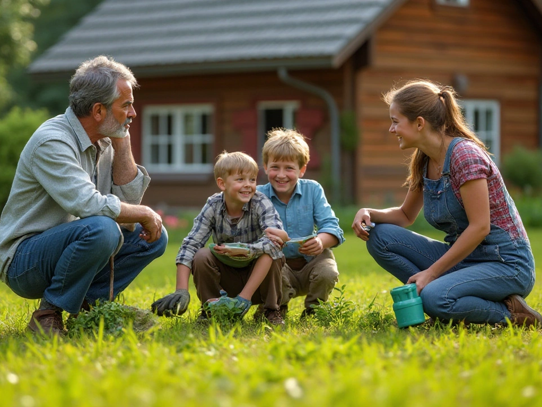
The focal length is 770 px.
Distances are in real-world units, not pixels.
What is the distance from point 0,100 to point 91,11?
34.6ft

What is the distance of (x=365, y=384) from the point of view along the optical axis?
8.61 feet

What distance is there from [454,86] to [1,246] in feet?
40.3

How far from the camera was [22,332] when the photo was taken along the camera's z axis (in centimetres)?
400

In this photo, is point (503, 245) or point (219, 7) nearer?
point (503, 245)

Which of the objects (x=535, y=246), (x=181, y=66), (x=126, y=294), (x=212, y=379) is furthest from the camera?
(x=181, y=66)

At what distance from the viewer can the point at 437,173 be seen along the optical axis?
438 cm

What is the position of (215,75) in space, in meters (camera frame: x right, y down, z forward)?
(-1.08, -2.50, 15.03)

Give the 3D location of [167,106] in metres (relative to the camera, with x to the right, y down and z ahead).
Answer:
(-2.09, -1.96, 15.57)

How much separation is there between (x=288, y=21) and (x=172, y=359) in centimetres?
1184

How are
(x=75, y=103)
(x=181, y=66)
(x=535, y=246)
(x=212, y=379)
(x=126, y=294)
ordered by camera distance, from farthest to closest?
(x=181, y=66), (x=535, y=246), (x=126, y=294), (x=75, y=103), (x=212, y=379)

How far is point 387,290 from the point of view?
5.55 m

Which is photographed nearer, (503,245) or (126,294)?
(503,245)

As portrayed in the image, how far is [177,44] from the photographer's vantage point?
14.9 metres

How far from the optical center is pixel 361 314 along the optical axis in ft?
14.1

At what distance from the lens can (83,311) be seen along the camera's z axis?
402 centimetres

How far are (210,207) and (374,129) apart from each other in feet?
32.1

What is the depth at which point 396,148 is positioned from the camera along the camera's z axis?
14.3m

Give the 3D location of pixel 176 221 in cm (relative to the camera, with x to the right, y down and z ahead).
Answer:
(-151, 28, 1229)

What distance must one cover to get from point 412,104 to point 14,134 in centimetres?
1152

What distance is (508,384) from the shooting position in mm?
2718

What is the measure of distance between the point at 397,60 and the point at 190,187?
463cm

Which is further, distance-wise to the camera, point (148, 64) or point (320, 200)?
point (148, 64)
